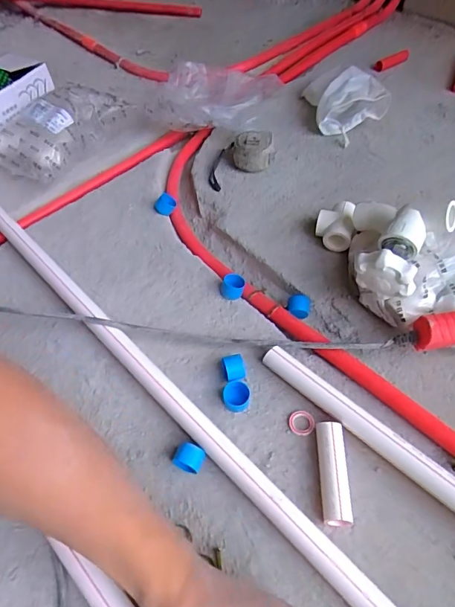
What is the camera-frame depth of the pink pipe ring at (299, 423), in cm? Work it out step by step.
Edge pixels: (287, 423), (315, 423)
Actual size parallel to the image plane: about 2.9 cm
Apparent size = 315 - 287 = 28 px
Focal length: about 430 px
Distance from the camera = focal length * actual size / apparent size = 430 * 2.9 / 28 = 44.5 cm
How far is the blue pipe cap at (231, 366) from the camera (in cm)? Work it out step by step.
Edge pixels: (231, 354), (237, 380)
Actual size parallel to the image plane: about 2.9 cm
Apparent size = sqrt((237 - 231)^2 + (380 - 354)^2) = 27 px
Distance from the camera = focal length * actual size / apparent size = 430 * 2.9 / 27 = 46.2 cm
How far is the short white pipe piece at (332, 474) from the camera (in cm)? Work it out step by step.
Edge pixels: (327, 421), (339, 526)
Actual size parallel to the image plane: about 10.0 cm
Apparent size = sqrt((339 - 327)^2 + (526 - 421)^2) = 106 px
Distance from the camera = focal length * actual size / apparent size = 430 * 10.0 / 106 = 40.6 cm
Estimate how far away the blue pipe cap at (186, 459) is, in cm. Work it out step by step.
Edge pixels: (175, 450), (202, 464)
Actual size parallel to the image plane: about 3.0 cm
Apparent size = sqrt((202 - 175)^2 + (464 - 450)^2) = 30 px
Distance from the camera = focal length * actual size / apparent size = 430 * 3.0 / 30 = 43.0 cm
